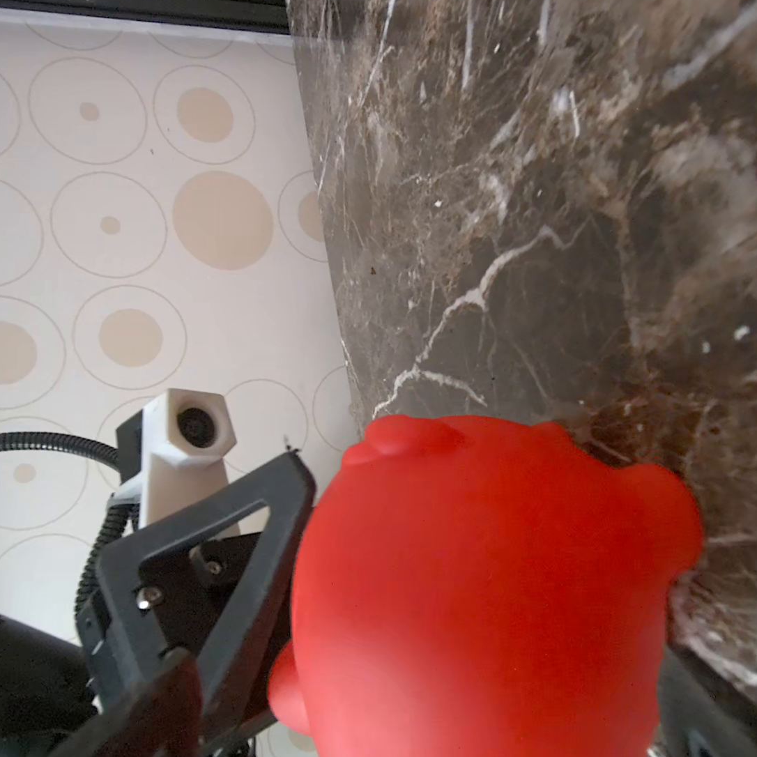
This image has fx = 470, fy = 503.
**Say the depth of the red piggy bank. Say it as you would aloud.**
ten centimetres

